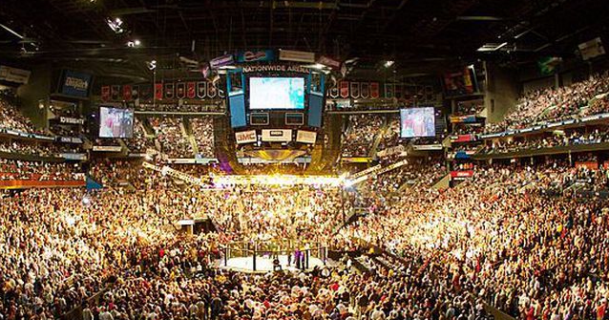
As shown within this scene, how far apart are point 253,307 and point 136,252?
34.6 feet

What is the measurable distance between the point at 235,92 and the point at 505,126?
23.8 m

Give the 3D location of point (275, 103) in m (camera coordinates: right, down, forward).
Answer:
(-1.71, -3.20, 33.45)

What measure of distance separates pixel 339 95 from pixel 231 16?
27737 mm

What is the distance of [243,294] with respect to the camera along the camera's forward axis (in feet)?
65.7

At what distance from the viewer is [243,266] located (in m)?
31.0

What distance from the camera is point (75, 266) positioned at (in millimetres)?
22338

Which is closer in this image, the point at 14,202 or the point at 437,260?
the point at 437,260

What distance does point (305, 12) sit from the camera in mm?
32407

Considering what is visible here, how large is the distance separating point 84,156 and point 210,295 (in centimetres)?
3427

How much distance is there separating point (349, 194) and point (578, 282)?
104 feet

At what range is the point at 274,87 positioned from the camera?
33.5 metres

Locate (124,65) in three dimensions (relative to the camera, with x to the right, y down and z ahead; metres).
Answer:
(-16.02, -8.39, 51.08)

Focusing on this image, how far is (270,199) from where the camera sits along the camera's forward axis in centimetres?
4687

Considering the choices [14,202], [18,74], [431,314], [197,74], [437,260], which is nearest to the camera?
[431,314]

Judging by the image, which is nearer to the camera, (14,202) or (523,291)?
(523,291)

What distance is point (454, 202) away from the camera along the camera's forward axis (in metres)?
37.8

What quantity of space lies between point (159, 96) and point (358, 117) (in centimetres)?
2045

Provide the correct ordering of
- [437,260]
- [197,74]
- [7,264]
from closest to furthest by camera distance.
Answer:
[7,264], [437,260], [197,74]

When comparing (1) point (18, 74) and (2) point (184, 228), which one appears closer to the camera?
(2) point (184, 228)

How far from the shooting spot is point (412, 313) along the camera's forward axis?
52.6ft

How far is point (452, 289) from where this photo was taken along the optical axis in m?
19.1

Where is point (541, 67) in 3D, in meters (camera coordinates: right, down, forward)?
(19.17, -7.51, 49.61)
